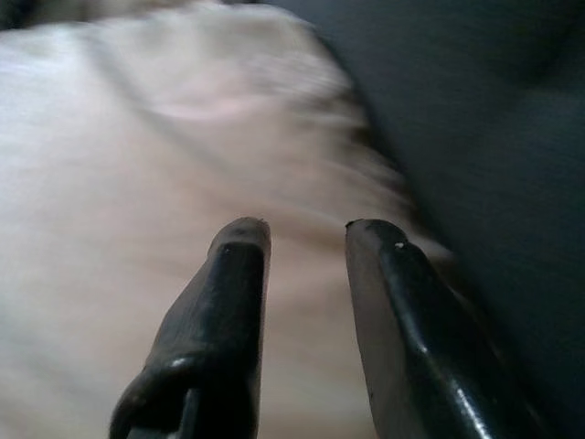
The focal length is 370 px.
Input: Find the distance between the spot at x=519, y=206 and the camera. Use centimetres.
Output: The depth is 17.3 cm.
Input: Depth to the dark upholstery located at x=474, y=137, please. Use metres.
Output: Depth: 0.191 m.
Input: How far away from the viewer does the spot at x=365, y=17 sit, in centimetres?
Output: The spot at x=365, y=17 sits about 26.9 cm away.
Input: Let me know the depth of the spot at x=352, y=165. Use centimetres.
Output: I'd say 22.1 cm.
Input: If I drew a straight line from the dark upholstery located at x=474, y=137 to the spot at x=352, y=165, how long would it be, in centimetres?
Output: Around 6.8 cm.
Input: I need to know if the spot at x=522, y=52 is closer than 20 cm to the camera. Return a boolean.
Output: true
